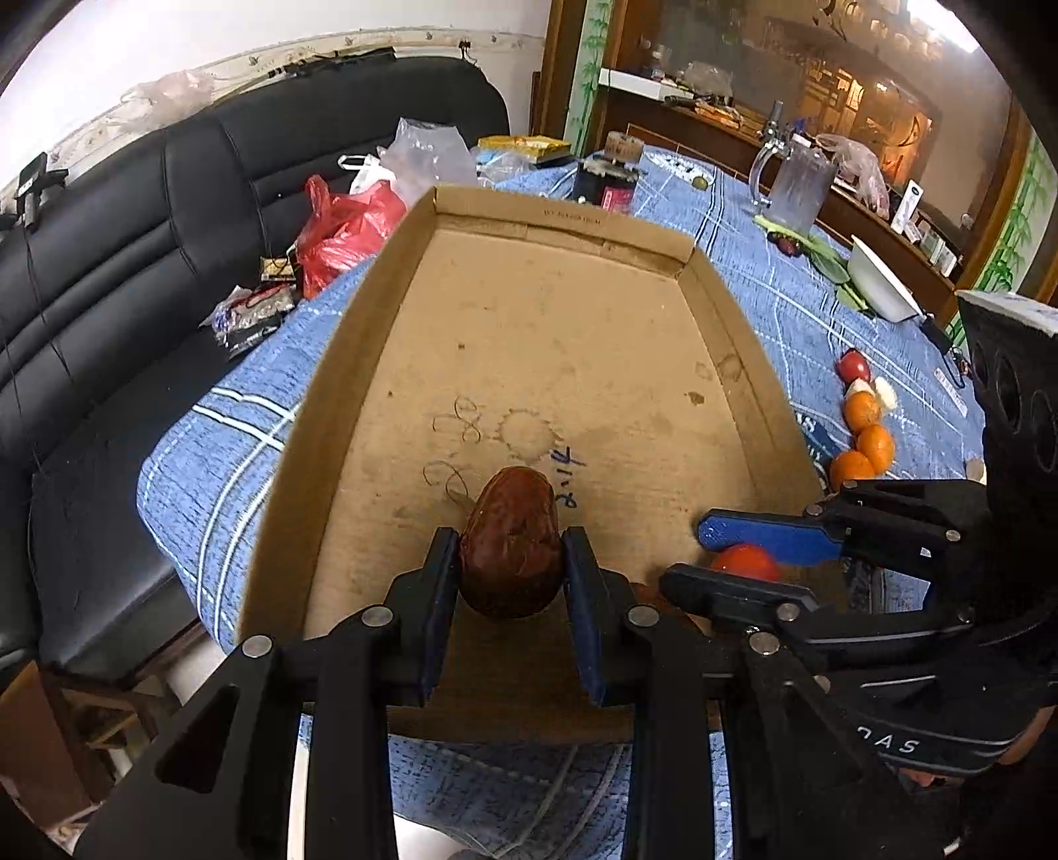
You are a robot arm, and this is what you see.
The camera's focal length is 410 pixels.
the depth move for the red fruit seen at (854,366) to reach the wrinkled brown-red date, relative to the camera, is closer
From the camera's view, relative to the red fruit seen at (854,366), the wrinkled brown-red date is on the left.
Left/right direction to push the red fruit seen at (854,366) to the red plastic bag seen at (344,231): left.
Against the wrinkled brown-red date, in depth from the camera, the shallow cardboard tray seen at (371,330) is farther.
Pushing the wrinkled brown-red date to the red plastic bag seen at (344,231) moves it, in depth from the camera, farther
